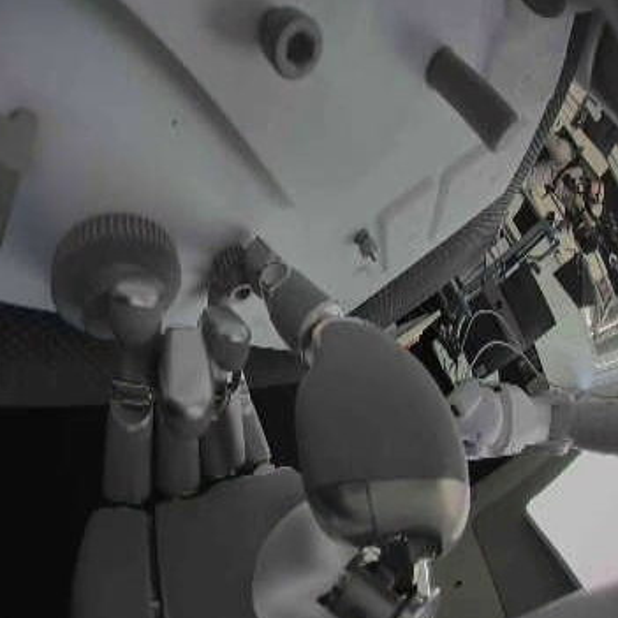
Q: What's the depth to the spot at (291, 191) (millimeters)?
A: approx. 102 millimeters
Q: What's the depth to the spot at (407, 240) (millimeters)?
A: approx. 221 millimeters
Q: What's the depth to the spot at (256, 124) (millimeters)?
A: approx. 67 millimeters
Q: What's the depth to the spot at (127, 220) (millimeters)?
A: approx. 72 millimeters
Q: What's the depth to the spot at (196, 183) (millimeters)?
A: approx. 83 millimeters
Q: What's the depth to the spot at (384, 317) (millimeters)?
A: approx. 546 millimeters
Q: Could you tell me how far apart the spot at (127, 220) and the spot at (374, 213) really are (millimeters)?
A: approx. 154 millimeters
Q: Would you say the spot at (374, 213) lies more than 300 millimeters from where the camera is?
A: no
